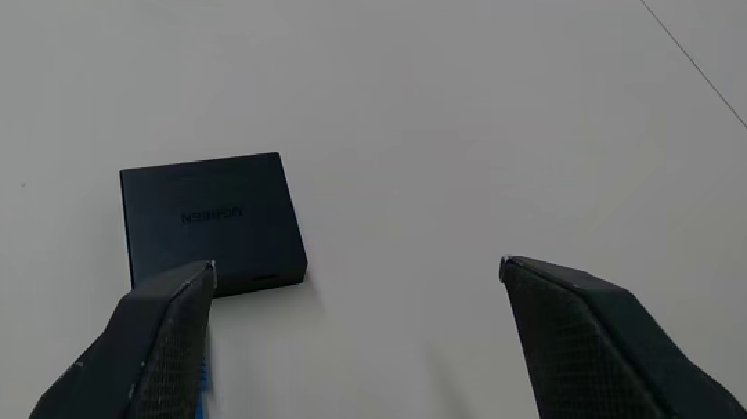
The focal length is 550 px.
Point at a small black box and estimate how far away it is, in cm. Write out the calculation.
Position in the image: (224, 212)
Endpoints: (128, 238), (295, 218)
Size in pixels = sqrt((295 - 128)**2 + (238 - 218)**2) = 168 px
Actual size ~ 5.2 cm
Distance from the camera = focal length * actual size / size in pixels = 550 * 5.2 / 168 = 17.0 cm
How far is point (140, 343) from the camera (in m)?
0.07
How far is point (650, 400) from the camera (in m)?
0.06
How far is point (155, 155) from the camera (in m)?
0.21
